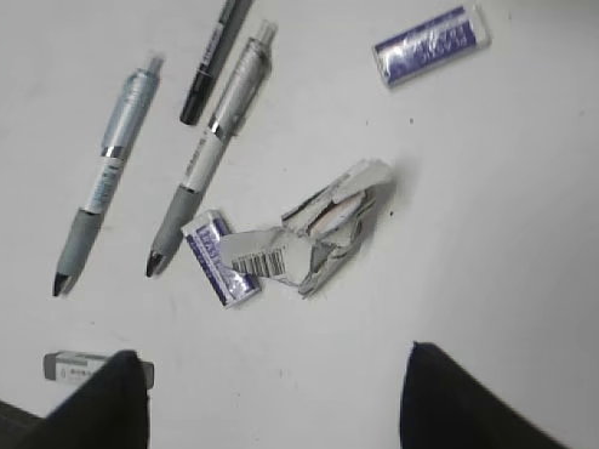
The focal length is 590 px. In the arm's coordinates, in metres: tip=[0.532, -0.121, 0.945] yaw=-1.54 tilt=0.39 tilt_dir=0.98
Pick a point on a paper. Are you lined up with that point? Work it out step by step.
Paper: at (332, 225)
Where the gripper would land: (385, 252)
Error right in the picture: about -0.024 m
Error up in the picture: about 0.014 m
Picture right, in the arm's axes = (cos(yaw), sin(yaw)) = (cos(-1.54), sin(-1.54)) = (0.031, -1.000)
Picture up, in the arm's axes = (-sin(yaw), cos(yaw)) = (1.000, 0.031)
Move = error right * picture right + error up * picture up = -0.024 * (0.031, -1.000) + 0.014 * (1.000, 0.031) = (0.013, 0.024) m
New position = tip + move = (0.532, -0.121) + (0.013, 0.024) = (0.545, -0.097) m
Length of the move = sqrt(0.013^2 + 0.024^2) = 0.027 m
Lined up (within 0.02 m)? 0.027 >= 0.02, so no
